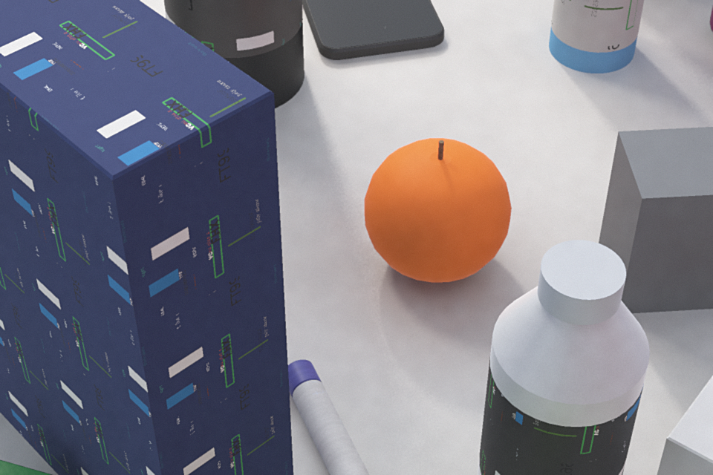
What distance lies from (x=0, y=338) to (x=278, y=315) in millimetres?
137

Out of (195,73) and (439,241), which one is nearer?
(195,73)

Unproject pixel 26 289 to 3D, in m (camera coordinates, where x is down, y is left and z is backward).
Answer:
(0.019, 0.117, -0.467)

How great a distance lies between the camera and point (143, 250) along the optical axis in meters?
0.384

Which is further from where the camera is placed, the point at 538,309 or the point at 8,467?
the point at 8,467

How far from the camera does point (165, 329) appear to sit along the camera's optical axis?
41.1 centimetres

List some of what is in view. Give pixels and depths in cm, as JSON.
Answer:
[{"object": "bottle", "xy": [565, 370], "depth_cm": 47.1}]

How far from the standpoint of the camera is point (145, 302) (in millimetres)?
397

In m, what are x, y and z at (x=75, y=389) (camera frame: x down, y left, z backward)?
(0.055, 0.102, -0.480)

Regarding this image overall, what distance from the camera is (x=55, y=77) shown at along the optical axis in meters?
0.392

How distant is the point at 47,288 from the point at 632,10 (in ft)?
1.376

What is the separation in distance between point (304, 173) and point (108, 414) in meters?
0.263

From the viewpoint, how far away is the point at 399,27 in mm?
786

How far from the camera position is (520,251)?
2.161ft

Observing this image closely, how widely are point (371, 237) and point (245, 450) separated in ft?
0.553

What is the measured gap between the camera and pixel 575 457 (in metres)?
0.494

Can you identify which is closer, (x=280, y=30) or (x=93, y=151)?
(x=93, y=151)

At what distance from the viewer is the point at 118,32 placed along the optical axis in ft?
1.343
